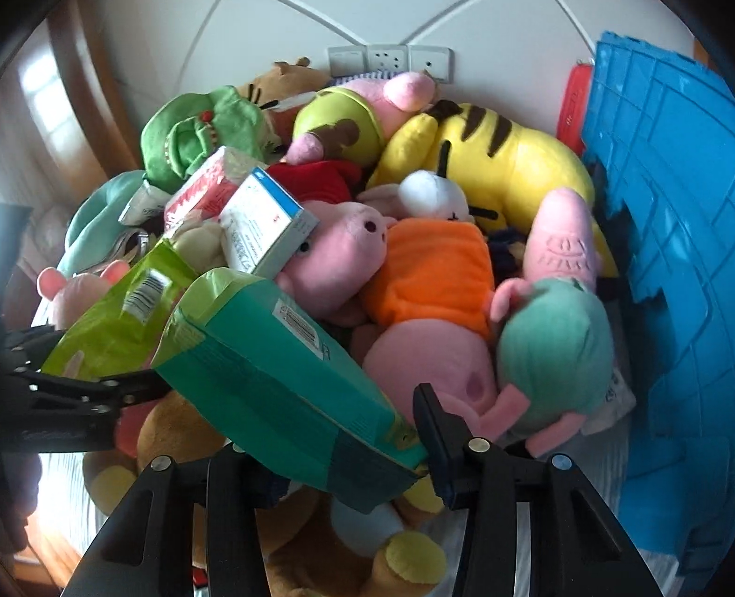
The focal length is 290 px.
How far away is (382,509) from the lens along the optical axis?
119mm

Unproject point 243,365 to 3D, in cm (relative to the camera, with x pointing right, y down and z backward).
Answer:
(-2.8, 1.5, -5.9)

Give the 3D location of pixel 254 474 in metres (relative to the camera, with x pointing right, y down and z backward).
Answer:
(-0.031, 0.048, -0.065)

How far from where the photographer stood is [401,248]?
0.20m

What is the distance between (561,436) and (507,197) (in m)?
0.23

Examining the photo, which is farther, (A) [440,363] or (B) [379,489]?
(A) [440,363]

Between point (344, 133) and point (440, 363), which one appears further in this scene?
point (344, 133)

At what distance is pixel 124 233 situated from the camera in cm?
23.5

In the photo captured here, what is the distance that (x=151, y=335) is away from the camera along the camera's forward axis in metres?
0.15

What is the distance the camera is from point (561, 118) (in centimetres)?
40.9

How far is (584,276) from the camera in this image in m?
0.17

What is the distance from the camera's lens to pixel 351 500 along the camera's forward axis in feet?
0.25

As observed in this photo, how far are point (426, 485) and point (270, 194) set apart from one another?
219mm

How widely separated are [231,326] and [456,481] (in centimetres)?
7.0

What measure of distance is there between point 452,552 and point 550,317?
0.593 feet

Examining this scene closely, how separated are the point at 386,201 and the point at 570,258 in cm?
17.1

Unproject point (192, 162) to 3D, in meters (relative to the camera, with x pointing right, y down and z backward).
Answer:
(-0.237, -0.191, -0.309)

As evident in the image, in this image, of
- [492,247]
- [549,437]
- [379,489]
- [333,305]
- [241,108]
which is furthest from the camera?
[241,108]

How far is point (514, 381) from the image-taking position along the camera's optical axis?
0.15 meters

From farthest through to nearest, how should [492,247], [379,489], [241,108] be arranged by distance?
1. [241,108]
2. [492,247]
3. [379,489]

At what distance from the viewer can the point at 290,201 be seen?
7.14 inches

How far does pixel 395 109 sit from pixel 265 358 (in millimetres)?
293
